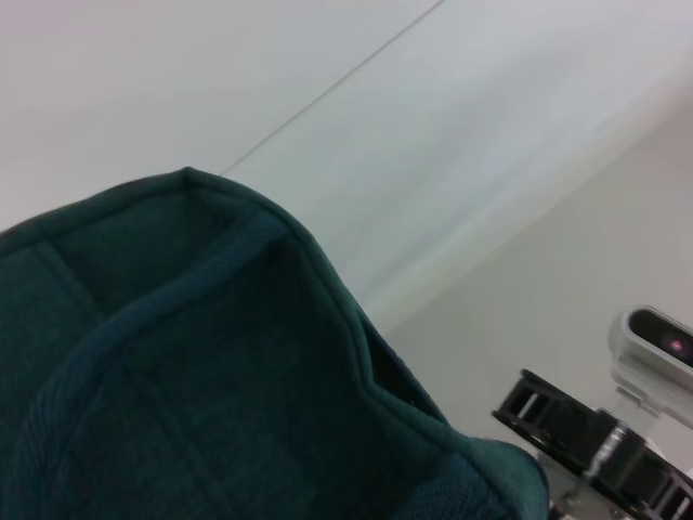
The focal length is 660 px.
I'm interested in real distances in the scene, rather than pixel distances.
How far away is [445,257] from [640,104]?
0.48m

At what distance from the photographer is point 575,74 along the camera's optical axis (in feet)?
3.06

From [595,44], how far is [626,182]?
80.5 cm

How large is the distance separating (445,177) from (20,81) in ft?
2.16

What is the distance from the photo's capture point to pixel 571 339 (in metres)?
1.58

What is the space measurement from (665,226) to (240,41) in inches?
54.74

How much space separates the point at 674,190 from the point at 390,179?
3.448ft

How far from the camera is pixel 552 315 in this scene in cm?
158.7

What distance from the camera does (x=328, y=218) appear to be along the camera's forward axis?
820 mm

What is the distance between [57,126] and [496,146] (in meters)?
0.69

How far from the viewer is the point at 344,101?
24.67 inches

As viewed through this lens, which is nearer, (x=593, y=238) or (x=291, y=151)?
(x=291, y=151)

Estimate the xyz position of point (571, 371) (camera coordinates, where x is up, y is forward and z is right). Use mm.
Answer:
(-255, 1567, 546)

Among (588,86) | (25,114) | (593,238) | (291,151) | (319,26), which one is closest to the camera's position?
(25,114)

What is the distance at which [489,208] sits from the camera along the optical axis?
124.6 centimetres

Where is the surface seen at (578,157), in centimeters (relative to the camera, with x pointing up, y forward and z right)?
(21.4, 134.9, 48.6)

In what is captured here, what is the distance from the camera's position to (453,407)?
5.197 ft

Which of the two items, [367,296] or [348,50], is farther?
[367,296]

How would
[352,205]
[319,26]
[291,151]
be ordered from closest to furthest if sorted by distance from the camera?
[319,26] → [291,151] → [352,205]

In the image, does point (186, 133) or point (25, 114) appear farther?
point (186, 133)

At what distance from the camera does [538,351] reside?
158.1 centimetres

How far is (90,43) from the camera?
15.92 inches

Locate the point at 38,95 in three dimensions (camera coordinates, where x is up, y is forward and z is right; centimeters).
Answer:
(10.4, 41.3, -18.7)
